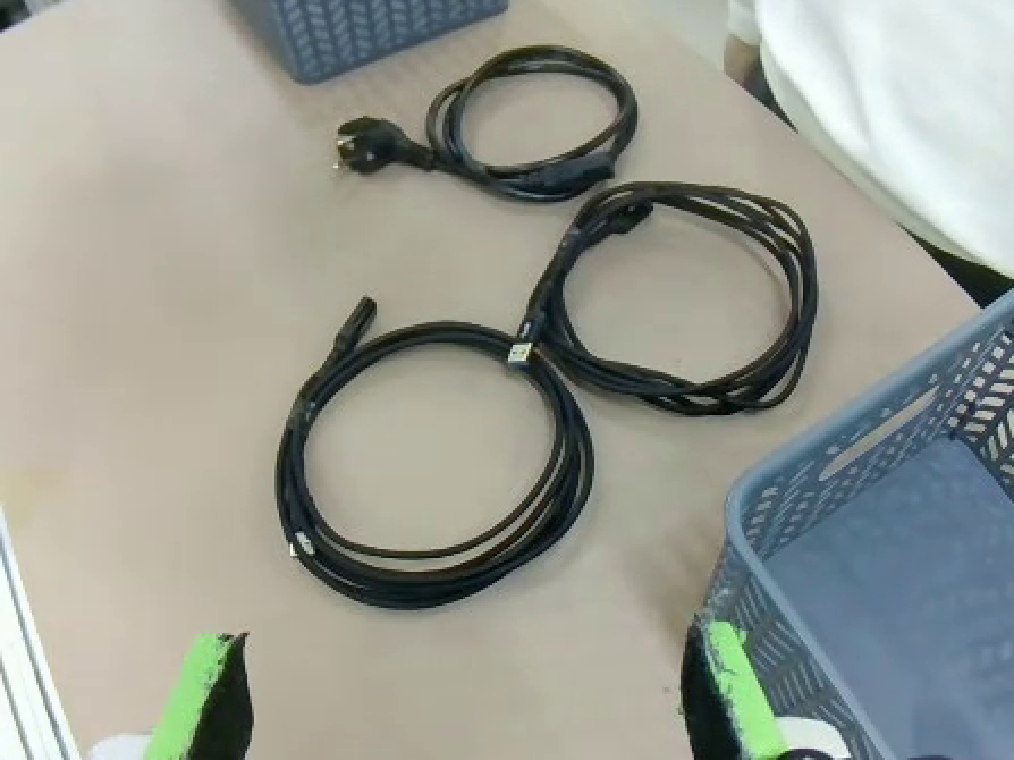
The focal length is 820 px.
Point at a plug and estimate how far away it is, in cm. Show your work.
Pixel: (368, 141)
Edges: (336, 147), (413, 141)
Apparent span = √((413 - 336)² + (147 - 141)²) = 77 px
Physical span ≈ 5.3 cm
Distance = focal length × physical span / apparent span = 820 × 5.3 / 77 = 56.4 cm
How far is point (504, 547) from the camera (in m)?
0.403
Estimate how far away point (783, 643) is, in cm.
27.8
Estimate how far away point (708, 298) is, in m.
0.482
